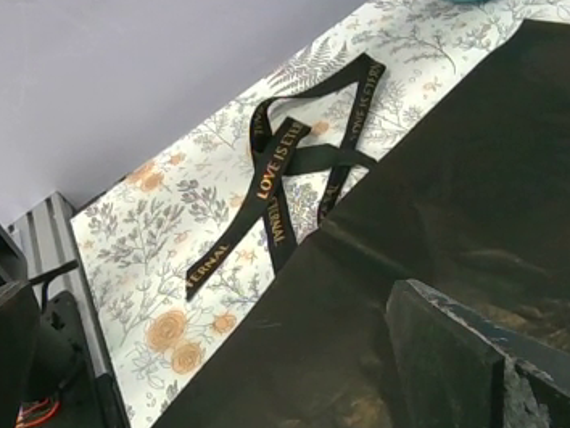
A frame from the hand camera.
- the surface at column 548, row 406/the surface at column 335, row 325 closer to camera: surface at column 548, row 406
- distance from the surface at column 446, row 366 to the surface at column 335, row 325 (cm): 32
- depth reading for the surface at column 171, row 399 (cm): 46
- closest between the surface at column 446, row 366 and the surface at column 356, row 121: surface at column 446, row 366
- camera-to-surface at column 474, row 155 distance (cm): 49
- the surface at column 411, row 179 distance from viewpoint (cm): 49
